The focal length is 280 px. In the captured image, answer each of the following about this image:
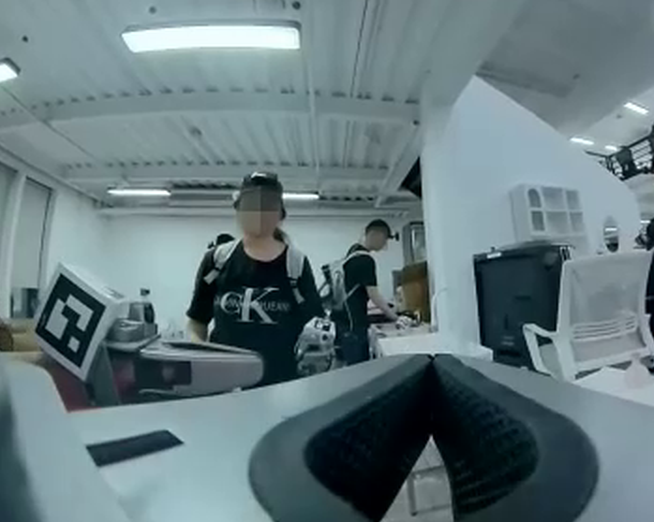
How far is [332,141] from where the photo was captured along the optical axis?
135.28 inches

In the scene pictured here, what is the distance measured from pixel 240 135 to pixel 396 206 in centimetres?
263.0

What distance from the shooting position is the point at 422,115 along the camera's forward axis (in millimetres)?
2238

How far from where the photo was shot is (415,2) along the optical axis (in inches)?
52.80

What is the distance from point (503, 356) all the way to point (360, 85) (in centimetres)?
253.3

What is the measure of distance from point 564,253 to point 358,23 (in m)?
2.171

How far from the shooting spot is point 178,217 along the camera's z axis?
16.634ft

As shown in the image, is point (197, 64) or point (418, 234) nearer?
point (197, 64)

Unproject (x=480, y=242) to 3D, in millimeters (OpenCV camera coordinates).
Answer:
(1585, -169, 2673)

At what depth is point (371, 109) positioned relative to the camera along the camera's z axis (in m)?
2.484

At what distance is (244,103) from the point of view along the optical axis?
251.5 cm

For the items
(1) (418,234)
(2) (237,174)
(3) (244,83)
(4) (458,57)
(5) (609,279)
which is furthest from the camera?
(2) (237,174)

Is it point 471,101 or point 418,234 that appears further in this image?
point 418,234

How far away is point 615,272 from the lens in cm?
76.1

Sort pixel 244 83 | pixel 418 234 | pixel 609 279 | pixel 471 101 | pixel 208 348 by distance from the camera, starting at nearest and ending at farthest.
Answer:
pixel 208 348
pixel 609 279
pixel 244 83
pixel 471 101
pixel 418 234

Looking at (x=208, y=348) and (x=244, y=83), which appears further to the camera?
(x=244, y=83)

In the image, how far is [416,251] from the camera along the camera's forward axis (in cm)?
369.5

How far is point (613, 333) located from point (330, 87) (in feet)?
9.133

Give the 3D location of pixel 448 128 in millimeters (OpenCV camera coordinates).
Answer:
(971, -1126, 2063)

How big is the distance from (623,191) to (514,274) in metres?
3.763

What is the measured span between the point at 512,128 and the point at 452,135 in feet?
5.396

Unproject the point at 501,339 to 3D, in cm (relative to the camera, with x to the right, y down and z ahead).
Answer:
(111.8, 57.4, 164.9)

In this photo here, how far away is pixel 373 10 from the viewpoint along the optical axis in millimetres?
1466
